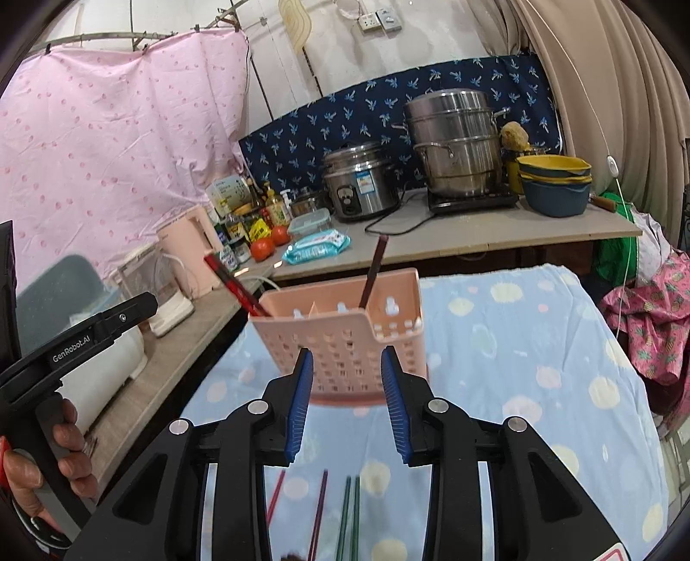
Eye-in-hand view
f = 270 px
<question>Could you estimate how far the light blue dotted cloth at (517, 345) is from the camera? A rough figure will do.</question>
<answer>31 cm, roughly.</answer>
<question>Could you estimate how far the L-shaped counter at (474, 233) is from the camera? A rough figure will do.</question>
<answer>59 cm, roughly.</answer>
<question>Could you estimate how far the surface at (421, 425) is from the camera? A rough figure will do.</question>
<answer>7 cm, roughly.</answer>
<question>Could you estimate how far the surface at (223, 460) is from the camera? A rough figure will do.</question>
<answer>5 cm, roughly.</answer>
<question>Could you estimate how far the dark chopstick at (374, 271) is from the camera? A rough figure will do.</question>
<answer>22 cm, roughly.</answer>
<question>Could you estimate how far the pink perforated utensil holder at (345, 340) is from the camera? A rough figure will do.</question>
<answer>27 cm, roughly.</answer>
